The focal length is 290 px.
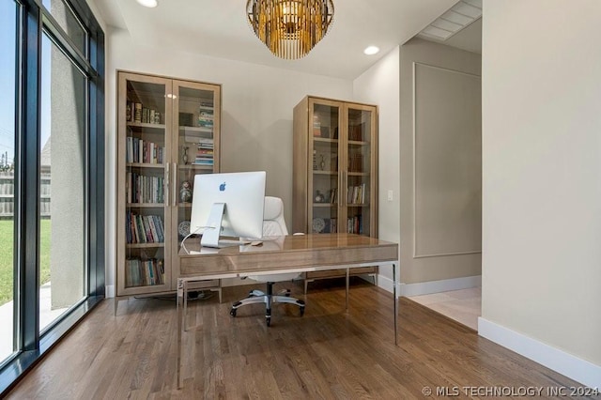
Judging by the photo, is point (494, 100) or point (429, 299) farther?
point (429, 299)

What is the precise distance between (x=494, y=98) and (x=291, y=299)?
226 cm

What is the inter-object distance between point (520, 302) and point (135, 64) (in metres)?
3.97

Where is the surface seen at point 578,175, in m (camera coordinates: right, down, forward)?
(1.56, -0.14, 1.61)

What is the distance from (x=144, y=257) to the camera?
8.93ft

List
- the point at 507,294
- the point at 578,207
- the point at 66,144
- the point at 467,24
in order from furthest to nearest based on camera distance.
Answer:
1. the point at 467,24
2. the point at 66,144
3. the point at 507,294
4. the point at 578,207

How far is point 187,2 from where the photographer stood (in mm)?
2357

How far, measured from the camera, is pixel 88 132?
8.97 feet

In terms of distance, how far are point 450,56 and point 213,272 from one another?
11.3ft

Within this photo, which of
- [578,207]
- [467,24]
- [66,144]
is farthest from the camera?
[467,24]

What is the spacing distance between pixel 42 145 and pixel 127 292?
1.36 m

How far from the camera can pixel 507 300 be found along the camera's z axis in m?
1.99

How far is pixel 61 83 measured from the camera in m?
2.30

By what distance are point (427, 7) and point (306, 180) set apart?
1911 mm

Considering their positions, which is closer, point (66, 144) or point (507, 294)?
point (507, 294)

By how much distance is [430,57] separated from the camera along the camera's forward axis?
10.5ft

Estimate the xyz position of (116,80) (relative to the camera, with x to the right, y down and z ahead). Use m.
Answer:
(-1.62, -1.06, 2.54)

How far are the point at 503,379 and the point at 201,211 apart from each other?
2.07 metres

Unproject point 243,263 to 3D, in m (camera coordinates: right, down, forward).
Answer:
(-0.32, 0.36, 1.63)

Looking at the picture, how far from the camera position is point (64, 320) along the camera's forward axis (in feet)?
7.42

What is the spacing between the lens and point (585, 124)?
1577mm

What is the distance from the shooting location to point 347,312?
2.59 metres

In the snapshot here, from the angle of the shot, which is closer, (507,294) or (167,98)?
(507,294)
